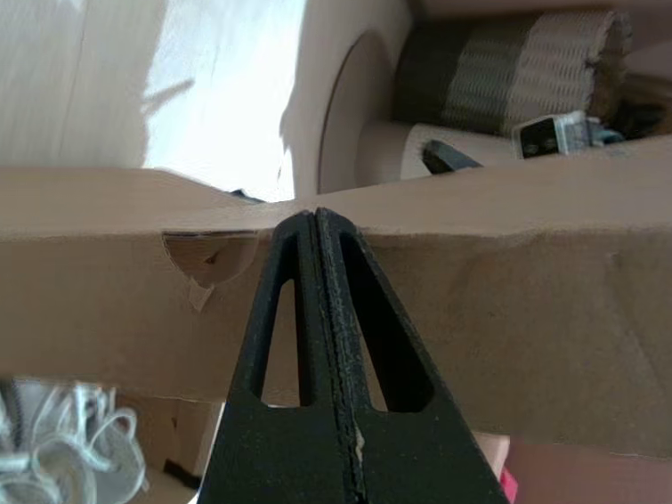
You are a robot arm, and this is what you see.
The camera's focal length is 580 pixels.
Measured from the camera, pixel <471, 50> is 121.0 cm away.
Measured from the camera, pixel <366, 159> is 111.6 cm away.
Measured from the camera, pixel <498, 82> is 117.8 cm away.
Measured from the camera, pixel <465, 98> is 120.6 cm away.
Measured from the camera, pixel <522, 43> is 116.9 cm away.
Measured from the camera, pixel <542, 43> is 114.9 cm away.
